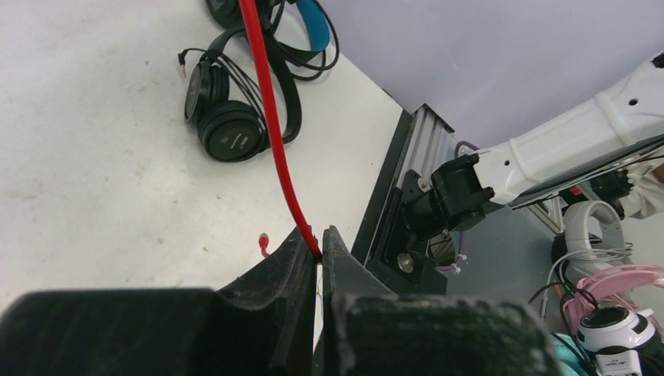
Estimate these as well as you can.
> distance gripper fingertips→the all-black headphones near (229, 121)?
About 0.24 meters.
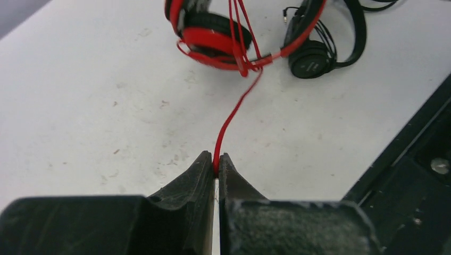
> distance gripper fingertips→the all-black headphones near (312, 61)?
About 0.32 meters.
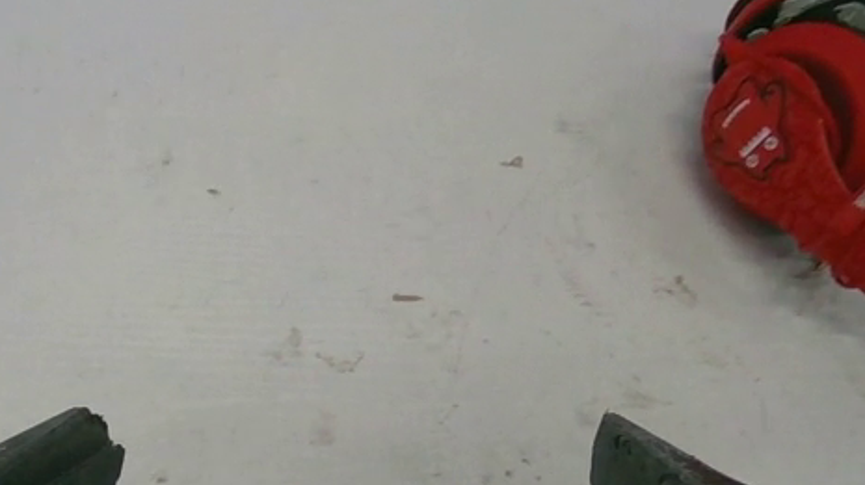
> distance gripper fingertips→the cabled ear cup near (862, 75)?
About 0.29 meters.
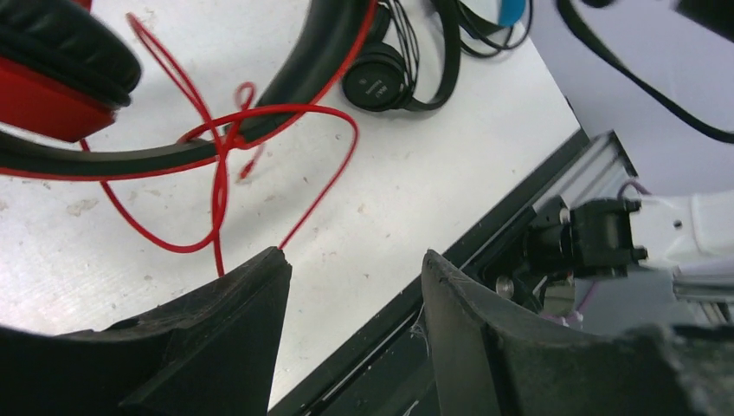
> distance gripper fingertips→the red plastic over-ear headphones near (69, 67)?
About 0.11 meters.
